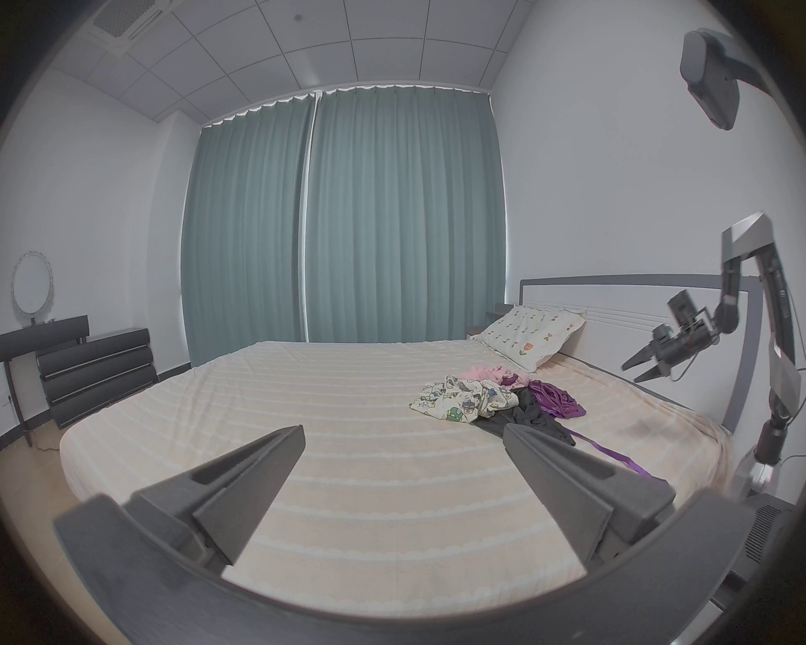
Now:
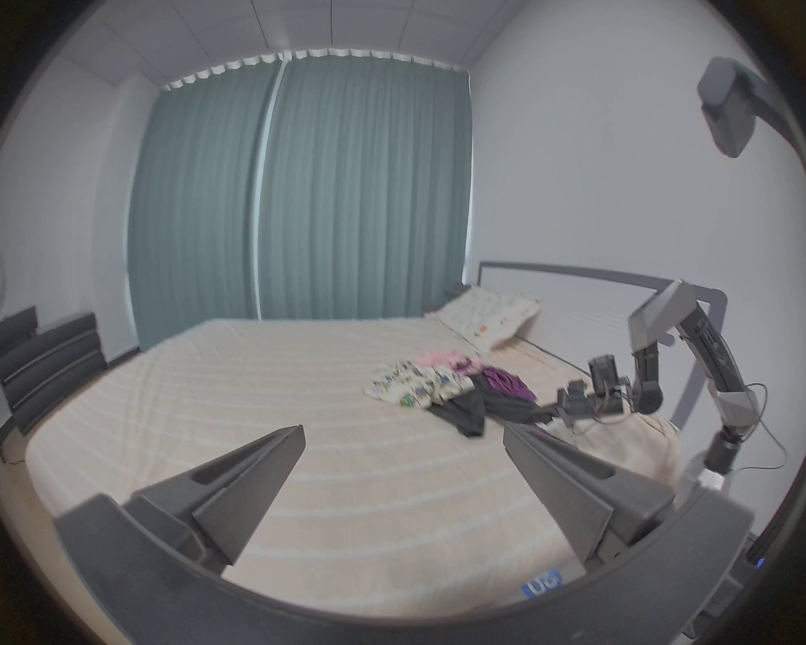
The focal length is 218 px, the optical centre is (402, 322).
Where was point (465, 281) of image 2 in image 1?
[507, 301]
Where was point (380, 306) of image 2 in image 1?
[424, 330]
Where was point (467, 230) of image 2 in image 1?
[505, 250]
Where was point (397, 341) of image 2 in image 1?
[442, 361]
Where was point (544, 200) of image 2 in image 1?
[578, 212]
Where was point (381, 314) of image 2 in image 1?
[425, 337]
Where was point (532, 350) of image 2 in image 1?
[580, 365]
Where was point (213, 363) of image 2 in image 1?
[264, 379]
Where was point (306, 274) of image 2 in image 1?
[351, 300]
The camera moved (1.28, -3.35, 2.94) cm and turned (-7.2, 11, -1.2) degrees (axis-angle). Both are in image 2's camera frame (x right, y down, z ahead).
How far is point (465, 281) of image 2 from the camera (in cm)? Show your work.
In image 1: (507, 301)
Lens distortion: small
With the camera's turn undone = (507, 301) rotated by (7.2, -11, 1.2) degrees = (461, 277)
Disparity in x = 461 − 465 = -4 px, too small to triangulate
Estimated depth ≈ 186.4 cm
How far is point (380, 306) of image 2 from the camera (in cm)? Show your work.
In image 1: (424, 330)
Lens distortion: small
With the camera's turn undone = (424, 330) rotated by (7.2, -11, 1.2) degrees = (382, 302)
Disparity in y = 302 − 306 = -4 px, too small to triangulate
Estimated depth ≈ 183.3 cm
